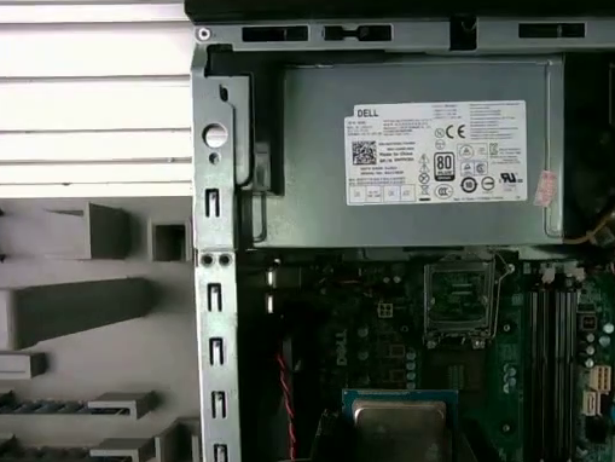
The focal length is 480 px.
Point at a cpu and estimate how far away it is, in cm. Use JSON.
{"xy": [400, 448], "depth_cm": 15.3}
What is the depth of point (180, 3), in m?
0.356
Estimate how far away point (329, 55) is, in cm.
19.7
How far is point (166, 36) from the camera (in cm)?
35.7
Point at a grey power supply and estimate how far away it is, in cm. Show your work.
Pixel: (419, 151)
Endpoints: (284, 154), (561, 151)
Size in pixels = √((561 − 284)² + (154 − 151)²) = 277 px
True size ≈ 11.9 cm
Distance from the camera = focal length × true size / size in pixels = 480 × 11.9 / 277 = 20.6 cm
